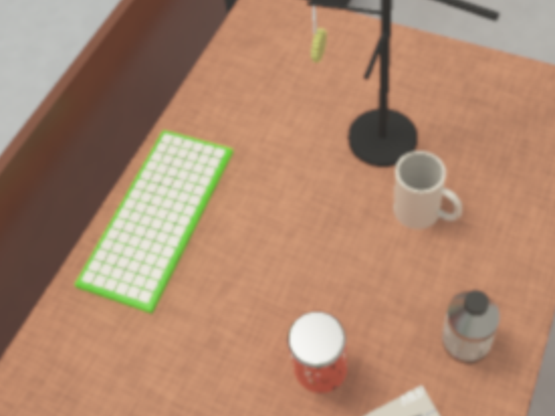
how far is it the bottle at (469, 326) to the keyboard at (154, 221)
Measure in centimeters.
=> 50.5 cm.
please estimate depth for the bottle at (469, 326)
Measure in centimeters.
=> 98.4 cm.
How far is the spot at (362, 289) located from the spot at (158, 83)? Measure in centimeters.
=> 57.7 cm.
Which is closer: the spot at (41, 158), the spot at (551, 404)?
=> The spot at (41, 158).
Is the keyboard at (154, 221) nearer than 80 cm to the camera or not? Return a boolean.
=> False
